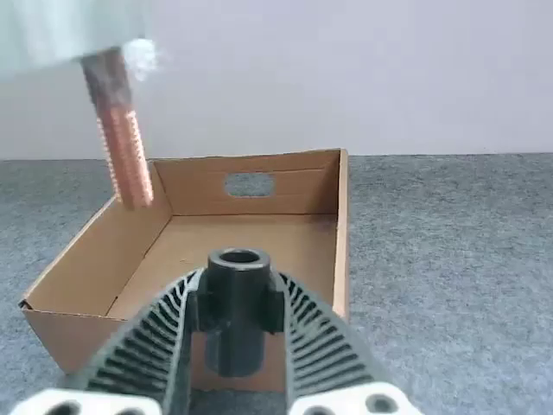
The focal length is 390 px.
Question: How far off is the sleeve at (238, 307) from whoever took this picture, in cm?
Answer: Somewhere near 11.0 cm.

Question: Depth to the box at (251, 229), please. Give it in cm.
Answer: Close to 35.9 cm.

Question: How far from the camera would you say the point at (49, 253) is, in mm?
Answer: Looks like 389 mm.

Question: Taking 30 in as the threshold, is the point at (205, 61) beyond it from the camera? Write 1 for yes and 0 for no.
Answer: 0

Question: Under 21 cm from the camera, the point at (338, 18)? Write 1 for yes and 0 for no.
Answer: 0

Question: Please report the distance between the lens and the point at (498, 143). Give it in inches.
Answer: Roughly 15.7 in from the viewpoint.

